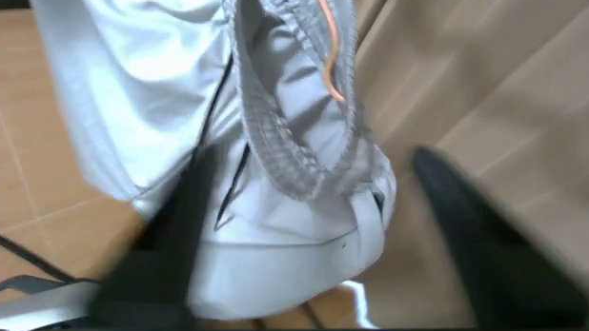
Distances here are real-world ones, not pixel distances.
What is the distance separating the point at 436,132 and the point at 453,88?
0.342 ft

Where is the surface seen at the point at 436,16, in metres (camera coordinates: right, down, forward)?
(0.267, -0.281, 0.581)

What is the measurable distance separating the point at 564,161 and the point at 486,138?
0.434ft

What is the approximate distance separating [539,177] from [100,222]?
48.05 inches

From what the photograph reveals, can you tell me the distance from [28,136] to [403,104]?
1.295m

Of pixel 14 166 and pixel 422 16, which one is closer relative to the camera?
pixel 422 16

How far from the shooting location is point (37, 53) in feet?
4.301

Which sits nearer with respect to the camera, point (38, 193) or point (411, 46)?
point (411, 46)

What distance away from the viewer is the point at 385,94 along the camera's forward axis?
29.13 inches

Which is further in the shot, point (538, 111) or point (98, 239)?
point (98, 239)

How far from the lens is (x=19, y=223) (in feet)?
3.194

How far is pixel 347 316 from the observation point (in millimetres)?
1077

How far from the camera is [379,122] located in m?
0.809

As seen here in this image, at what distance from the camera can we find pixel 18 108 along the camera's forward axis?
1.168 meters

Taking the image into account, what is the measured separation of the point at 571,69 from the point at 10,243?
4.694 ft

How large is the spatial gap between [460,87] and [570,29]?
17.7 centimetres

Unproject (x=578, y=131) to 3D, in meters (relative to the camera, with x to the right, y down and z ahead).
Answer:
(0.475, -0.057, 0.513)

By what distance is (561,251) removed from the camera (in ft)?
1.955

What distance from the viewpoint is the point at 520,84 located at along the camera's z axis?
1.759ft

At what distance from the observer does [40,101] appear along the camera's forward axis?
120.9 centimetres

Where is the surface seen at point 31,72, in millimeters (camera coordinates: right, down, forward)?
(-1076, -381, 1260)
